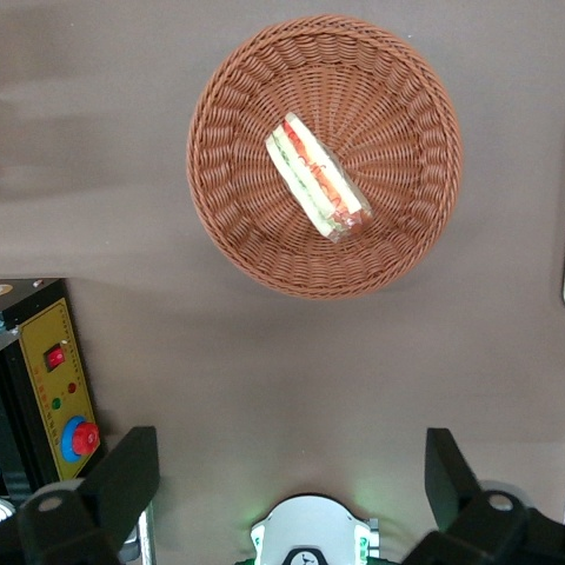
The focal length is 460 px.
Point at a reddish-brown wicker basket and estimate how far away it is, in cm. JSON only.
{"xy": [356, 82], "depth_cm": 49.4}
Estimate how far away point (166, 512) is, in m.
0.725
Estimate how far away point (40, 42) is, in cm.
50.0
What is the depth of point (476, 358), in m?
0.618
